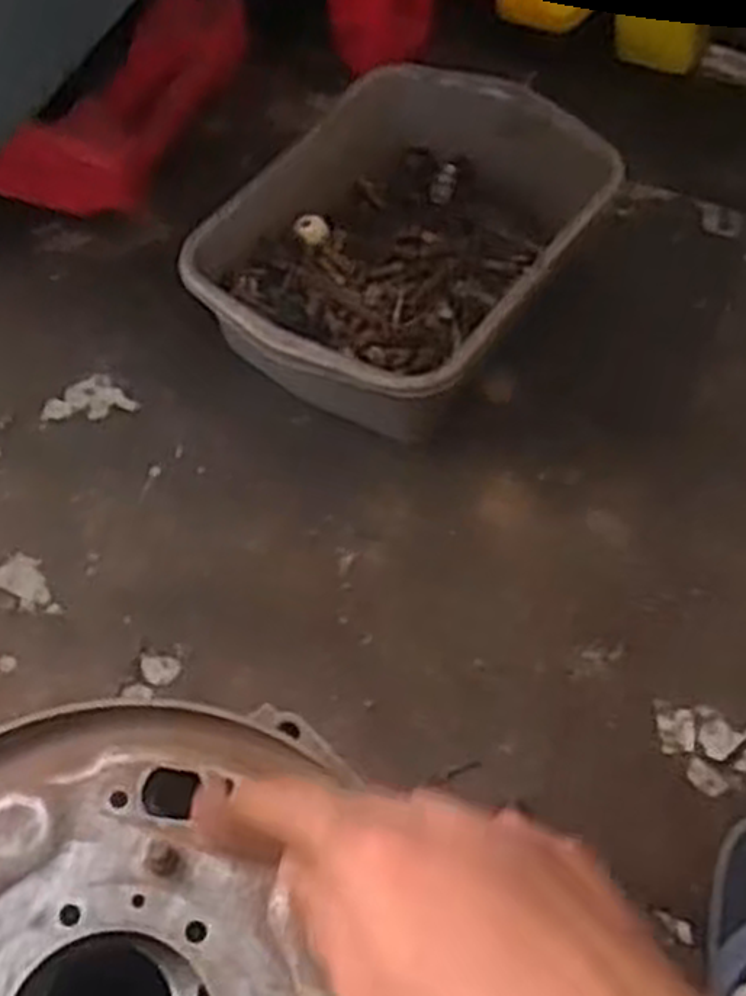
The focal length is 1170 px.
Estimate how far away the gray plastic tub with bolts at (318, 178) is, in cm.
101.0
